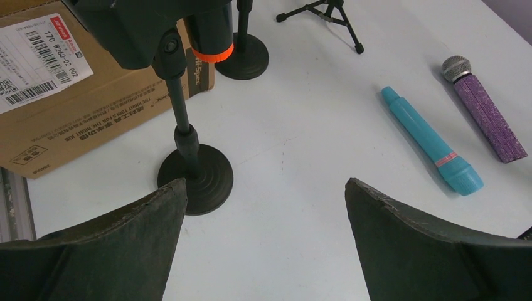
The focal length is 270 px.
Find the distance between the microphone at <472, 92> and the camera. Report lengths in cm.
53.3 cm
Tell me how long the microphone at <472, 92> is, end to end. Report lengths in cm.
23.5 cm
